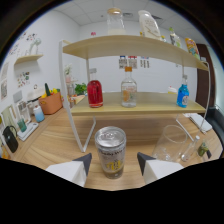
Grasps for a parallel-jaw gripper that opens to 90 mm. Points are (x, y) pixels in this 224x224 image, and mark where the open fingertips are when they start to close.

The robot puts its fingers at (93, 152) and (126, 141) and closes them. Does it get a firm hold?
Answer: Yes

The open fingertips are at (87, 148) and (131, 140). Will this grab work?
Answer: Yes

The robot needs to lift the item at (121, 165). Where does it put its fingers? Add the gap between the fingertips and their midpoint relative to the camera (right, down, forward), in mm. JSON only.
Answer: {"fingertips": [[91, 148], [130, 145]], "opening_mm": 74, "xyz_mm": [-2, 65, 155]}

